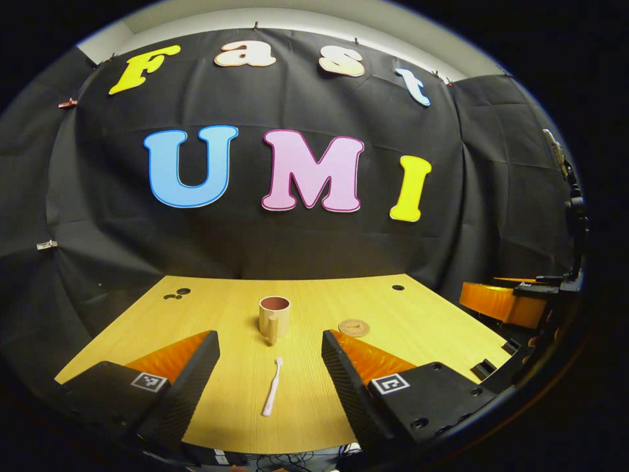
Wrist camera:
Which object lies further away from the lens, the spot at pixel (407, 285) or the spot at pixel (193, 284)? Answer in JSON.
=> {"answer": "spot at pixel (407, 285)"}
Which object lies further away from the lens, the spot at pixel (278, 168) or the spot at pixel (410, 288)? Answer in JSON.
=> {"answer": "spot at pixel (410, 288)"}
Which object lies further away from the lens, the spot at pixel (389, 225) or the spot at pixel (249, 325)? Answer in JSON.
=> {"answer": "spot at pixel (389, 225)"}
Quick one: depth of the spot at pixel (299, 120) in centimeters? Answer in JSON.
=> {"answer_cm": 61.6}
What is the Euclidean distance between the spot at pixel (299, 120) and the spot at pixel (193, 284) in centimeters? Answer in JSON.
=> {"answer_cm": 77.0}
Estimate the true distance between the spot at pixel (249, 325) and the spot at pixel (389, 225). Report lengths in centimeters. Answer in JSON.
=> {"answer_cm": 66.1}
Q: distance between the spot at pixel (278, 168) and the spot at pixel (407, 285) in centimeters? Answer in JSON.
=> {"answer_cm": 75.8}
